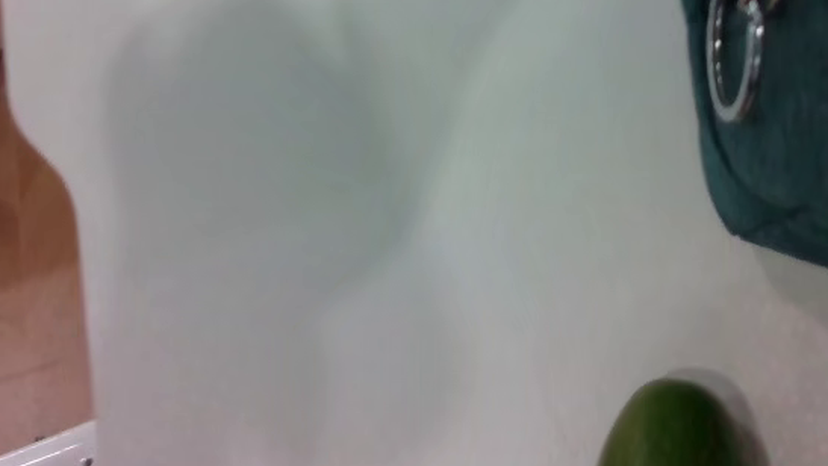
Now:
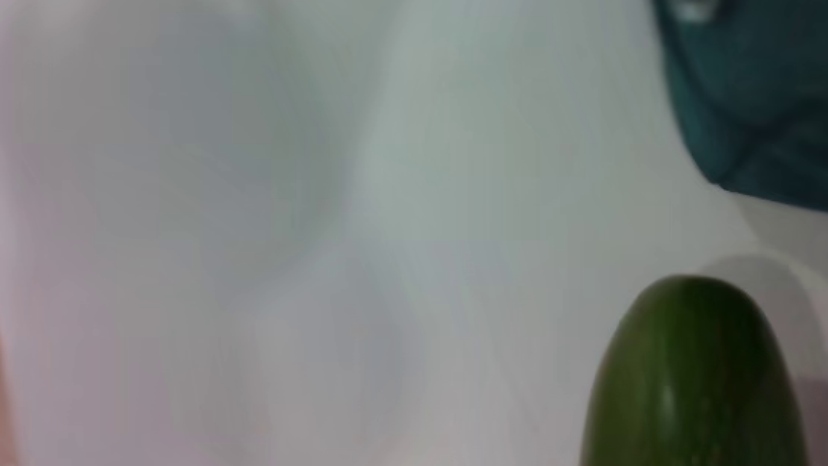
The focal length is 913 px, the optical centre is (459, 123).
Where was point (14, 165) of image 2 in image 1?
[114, 143]
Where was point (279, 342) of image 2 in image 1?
[346, 323]
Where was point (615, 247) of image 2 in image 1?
[656, 265]
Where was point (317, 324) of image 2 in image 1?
[381, 309]
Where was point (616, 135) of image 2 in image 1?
[665, 166]
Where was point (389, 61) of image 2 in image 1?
[464, 81]
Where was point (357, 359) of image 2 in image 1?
[416, 343]
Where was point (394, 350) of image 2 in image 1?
[450, 338]
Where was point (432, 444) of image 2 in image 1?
[478, 424]
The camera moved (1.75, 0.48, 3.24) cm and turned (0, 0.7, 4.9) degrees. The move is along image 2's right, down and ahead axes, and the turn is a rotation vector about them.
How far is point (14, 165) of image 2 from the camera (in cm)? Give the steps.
Same point in image 1: (114, 143)
Lens distortion: small
With the camera's turn undone = (114, 143) rotated by (0, -0.7, -4.9) degrees = (104, 173)
Parallax in x = 104 − 14 = 90 px
Pixels from centre = 104 − 459 = -355 px
Depth = (focal length × move right − pixels from centre × move ahead) / parallax = (913 × 1.75 − (-355) × 3.24) / 90 = (1597.75 − (-1150.2)) / 90 = 2747.95 / 90 = 30.5 cm
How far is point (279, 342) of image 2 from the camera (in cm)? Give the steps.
Same point in image 1: (346, 323)
Lens distortion: small
With the camera's turn undone = (346, 323) rotated by (0, -0.7, -4.9) degrees = (352, 333)
Parallax in x = 352 − 279 = 73 px
Pixels from centre = 352 − 459 = -107 px
Depth = (focal length × move right − pixels from centre × move ahead) / parallax = (913 × 1.75 − (-107) × 3.24) / 73 = (1597.75 − (-346.68)) / 73 = 1944.43 / 73 = 26.6 cm
